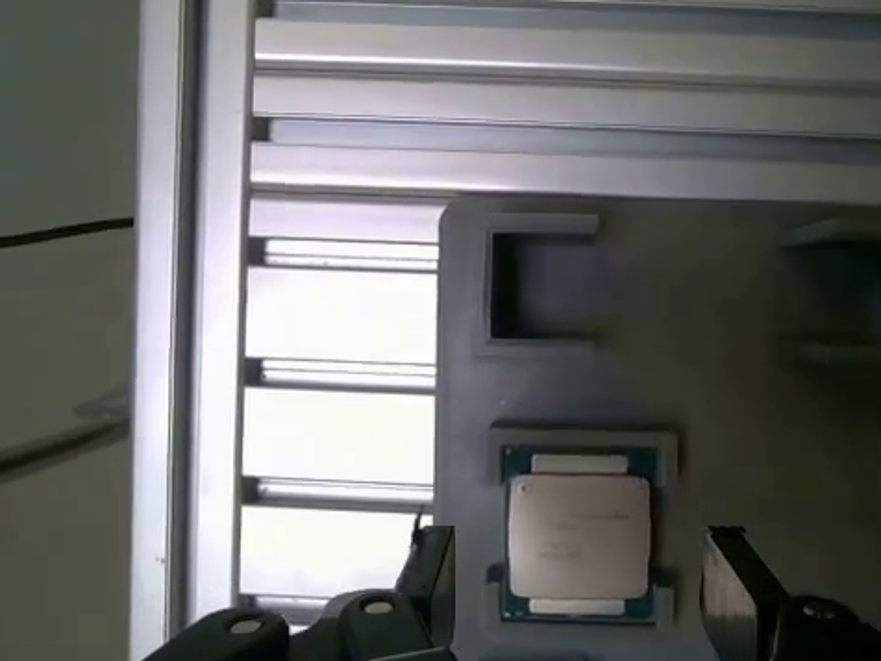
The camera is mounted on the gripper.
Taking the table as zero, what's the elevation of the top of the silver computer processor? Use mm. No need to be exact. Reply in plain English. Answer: It reaches 18 millimeters.
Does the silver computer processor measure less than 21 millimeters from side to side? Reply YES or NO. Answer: NO
